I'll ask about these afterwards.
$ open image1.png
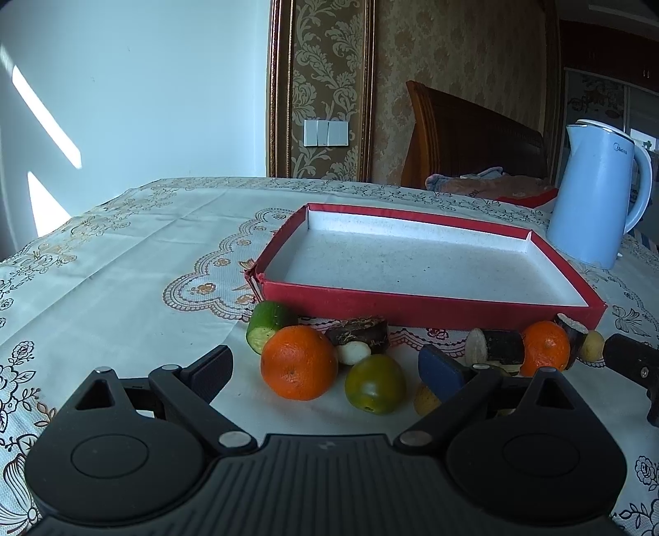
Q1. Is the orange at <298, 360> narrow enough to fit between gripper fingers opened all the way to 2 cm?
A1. no

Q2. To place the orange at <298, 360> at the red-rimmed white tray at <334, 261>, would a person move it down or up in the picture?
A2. up

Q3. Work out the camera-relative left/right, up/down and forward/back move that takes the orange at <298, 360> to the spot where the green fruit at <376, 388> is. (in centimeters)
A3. 4.1 cm right, then 1.6 cm down, then 0.2 cm back

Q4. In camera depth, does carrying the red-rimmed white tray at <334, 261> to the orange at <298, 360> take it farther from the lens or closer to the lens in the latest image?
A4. closer

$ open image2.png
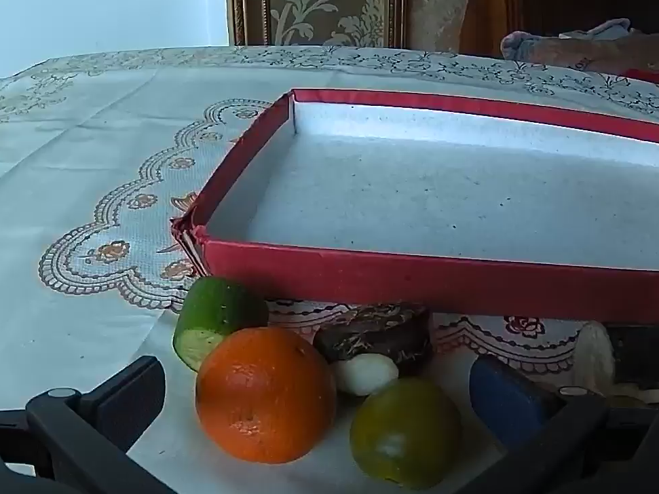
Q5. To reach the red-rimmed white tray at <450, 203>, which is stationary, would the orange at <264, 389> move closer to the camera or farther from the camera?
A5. farther

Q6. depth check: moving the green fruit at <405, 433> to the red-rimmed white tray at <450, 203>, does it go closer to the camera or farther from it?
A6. farther

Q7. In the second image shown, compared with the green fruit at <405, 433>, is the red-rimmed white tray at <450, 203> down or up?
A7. up

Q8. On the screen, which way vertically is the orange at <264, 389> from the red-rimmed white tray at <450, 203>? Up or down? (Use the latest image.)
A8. down

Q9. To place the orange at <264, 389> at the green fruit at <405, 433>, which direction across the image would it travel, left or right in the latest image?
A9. right

